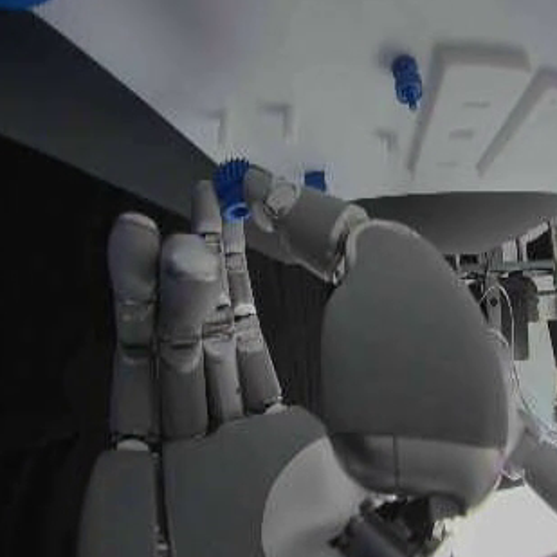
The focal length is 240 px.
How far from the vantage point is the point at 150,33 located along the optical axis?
79 millimetres

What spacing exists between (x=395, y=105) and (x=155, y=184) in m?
0.240

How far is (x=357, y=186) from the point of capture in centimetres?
23.5

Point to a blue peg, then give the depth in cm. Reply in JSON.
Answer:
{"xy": [406, 74], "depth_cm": 8.9}

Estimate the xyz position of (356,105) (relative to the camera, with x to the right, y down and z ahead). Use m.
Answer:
(0.047, -0.084, 0.128)

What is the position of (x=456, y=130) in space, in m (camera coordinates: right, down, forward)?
(0.116, -0.077, 0.121)

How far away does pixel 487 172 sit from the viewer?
0.539 ft

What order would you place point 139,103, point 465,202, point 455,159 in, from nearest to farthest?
point 139,103 < point 455,159 < point 465,202

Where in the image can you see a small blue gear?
[233,186]

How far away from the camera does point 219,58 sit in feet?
0.322

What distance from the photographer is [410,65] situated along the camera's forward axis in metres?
0.088

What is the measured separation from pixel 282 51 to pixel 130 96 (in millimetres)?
95

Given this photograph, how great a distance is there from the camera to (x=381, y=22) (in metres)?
0.075

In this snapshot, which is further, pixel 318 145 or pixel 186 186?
pixel 186 186

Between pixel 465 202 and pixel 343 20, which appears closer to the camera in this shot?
pixel 343 20

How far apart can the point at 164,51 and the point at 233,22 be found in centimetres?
3.7

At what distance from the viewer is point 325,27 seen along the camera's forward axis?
0.082m

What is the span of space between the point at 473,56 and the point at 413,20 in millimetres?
34

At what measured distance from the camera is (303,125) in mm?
149
